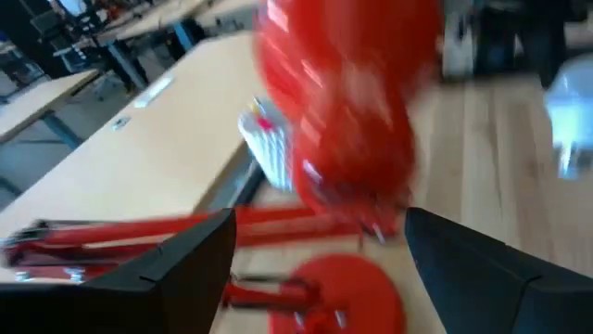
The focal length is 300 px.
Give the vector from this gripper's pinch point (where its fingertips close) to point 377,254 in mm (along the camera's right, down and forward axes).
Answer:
(94, 93, 284)

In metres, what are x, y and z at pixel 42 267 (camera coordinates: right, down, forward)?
(-0.147, 0.056, 0.170)

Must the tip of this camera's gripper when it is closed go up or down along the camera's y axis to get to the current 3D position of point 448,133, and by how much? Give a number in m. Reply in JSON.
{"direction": "up", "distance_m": 0.082}

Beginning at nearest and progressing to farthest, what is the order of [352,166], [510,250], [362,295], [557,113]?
[510,250]
[352,166]
[557,113]
[362,295]

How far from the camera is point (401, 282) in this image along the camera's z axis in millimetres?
356

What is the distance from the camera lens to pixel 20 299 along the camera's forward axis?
1.37 inches

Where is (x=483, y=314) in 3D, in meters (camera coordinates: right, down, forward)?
(0.043, 0.034, 0.070)

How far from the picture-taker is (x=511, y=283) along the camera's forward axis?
0.201 feet

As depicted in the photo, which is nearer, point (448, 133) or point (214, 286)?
point (214, 286)

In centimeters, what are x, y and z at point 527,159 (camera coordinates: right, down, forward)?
(33.4, -1.5, 43.3)

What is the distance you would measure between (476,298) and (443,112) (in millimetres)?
572

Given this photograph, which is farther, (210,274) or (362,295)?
(362,295)

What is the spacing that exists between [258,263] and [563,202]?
407mm

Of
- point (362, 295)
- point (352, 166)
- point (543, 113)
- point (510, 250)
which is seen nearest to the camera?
point (510, 250)

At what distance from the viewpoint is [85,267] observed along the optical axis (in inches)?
6.68

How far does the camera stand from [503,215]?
1.245 feet

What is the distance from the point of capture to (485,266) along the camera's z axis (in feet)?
0.225

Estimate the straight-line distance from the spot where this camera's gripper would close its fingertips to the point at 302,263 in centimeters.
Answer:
32.5

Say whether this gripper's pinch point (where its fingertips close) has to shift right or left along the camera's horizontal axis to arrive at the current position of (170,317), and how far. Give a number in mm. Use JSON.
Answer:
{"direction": "left", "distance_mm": 37}

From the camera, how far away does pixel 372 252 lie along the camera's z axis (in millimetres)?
398

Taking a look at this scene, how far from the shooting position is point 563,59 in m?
0.273

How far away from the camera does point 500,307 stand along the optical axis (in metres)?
0.064

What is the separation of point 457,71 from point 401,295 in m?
0.502

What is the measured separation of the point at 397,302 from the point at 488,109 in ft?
1.331

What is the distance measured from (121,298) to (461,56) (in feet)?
2.593

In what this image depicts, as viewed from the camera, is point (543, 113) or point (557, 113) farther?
point (543, 113)

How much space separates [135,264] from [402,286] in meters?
0.348
